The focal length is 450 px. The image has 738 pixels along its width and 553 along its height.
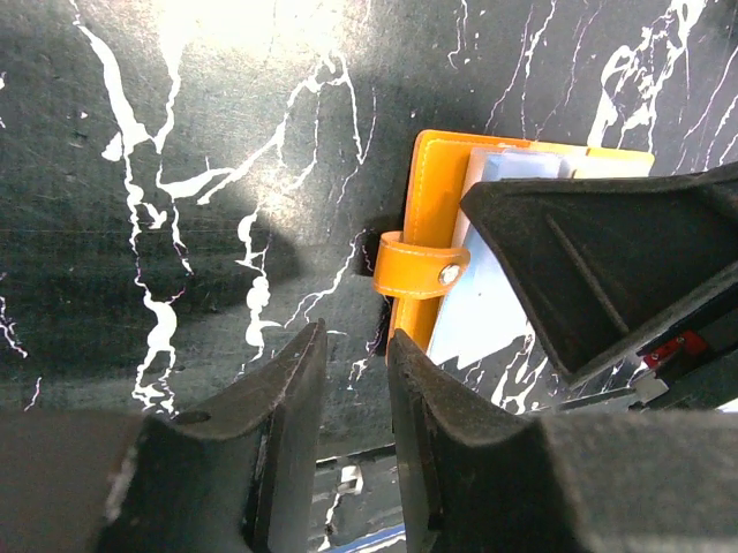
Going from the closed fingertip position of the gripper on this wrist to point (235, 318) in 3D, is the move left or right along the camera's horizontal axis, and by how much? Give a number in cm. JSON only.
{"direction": "left", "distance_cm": 4.3}

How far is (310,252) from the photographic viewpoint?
0.551 ft

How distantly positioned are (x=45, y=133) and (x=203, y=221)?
0.153 feet

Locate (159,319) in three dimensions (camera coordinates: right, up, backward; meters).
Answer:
(-0.067, -0.013, -0.150)

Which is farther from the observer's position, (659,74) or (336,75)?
(659,74)

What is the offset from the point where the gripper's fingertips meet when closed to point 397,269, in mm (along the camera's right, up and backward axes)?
(15, 23, -18)

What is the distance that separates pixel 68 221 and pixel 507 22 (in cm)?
16.6

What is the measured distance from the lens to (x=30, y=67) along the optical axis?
0.11 metres

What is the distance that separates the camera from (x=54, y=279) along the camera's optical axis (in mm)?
129

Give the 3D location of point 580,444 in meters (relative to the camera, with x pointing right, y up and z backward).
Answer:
(0.016, -0.012, -0.033)

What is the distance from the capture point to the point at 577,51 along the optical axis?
0.19 meters

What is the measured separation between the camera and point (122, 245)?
135mm

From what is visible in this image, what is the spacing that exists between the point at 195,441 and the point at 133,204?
0.11 meters

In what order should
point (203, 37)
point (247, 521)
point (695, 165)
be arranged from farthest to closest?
point (695, 165) > point (203, 37) > point (247, 521)

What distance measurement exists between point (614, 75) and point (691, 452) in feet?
0.75

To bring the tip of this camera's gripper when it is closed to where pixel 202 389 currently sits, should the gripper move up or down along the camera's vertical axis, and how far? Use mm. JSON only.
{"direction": "down", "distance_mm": 22}

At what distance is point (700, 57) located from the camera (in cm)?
23.7

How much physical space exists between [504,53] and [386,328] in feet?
0.40

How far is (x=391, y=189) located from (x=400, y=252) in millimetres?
27

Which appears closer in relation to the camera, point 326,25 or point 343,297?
point 326,25

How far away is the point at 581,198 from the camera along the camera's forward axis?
13.9cm

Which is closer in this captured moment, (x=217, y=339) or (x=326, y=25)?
(x=326, y=25)

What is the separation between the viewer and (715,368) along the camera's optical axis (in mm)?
121

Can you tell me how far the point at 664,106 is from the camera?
24.0 centimetres

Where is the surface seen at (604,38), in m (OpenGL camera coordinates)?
(0.108, 0.107, -0.198)

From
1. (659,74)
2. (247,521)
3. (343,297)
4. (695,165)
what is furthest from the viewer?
(695,165)

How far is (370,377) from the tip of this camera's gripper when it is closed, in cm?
6.8
